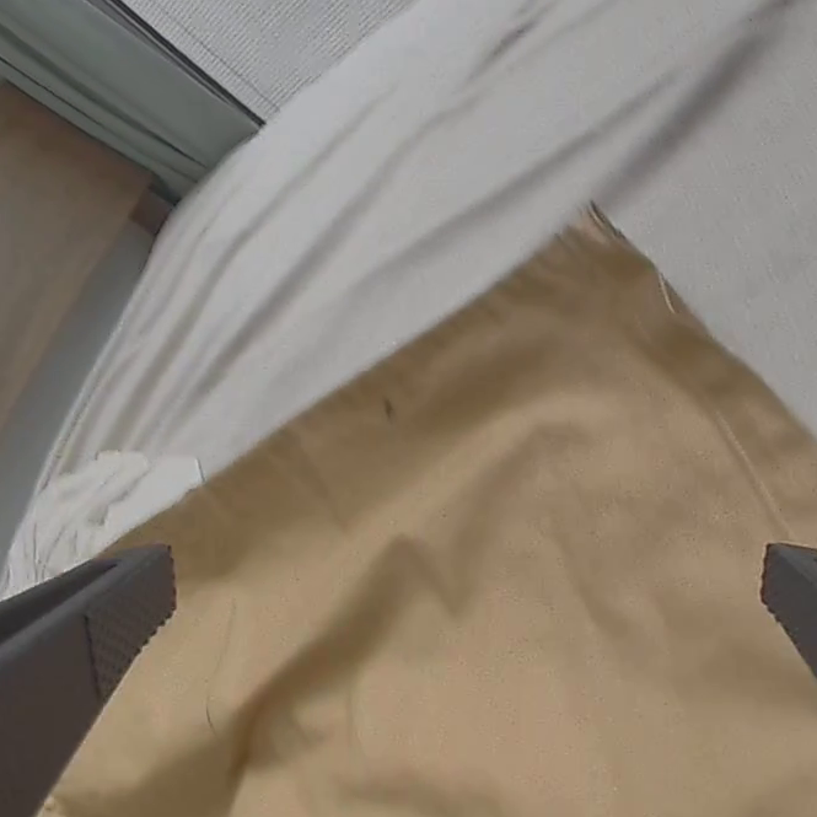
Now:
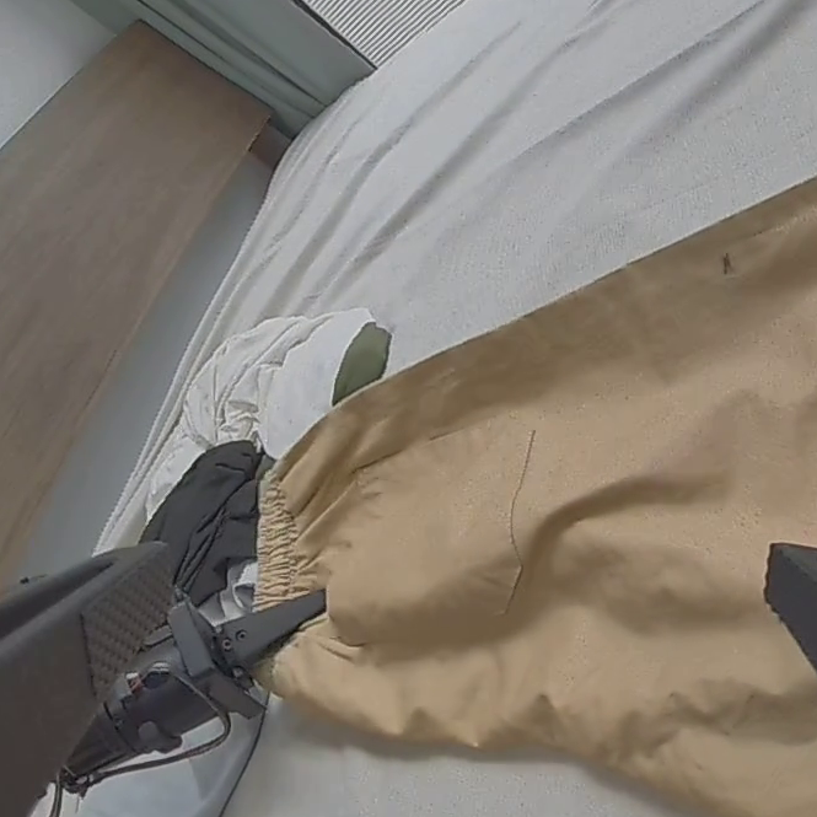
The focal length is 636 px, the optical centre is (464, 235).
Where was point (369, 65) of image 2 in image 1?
[254, 125]
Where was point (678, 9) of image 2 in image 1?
[564, 79]
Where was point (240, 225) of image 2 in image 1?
[118, 306]
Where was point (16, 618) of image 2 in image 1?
on the gripper
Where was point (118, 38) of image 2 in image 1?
out of view
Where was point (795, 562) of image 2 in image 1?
on the gripper
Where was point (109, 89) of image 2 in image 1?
out of view
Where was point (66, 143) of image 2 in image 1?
out of view
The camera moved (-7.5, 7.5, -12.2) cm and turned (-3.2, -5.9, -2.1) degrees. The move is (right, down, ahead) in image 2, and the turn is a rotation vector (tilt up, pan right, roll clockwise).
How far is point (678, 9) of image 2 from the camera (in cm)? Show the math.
Match in image 1: (564, 79)
Lens distortion: too large to triangulate
Estimated depth ≈ 53.4 cm
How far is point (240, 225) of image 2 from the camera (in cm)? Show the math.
Match in image 1: (118, 306)
Lens distortion: too large to triangulate
Estimated depth ≈ 137.4 cm
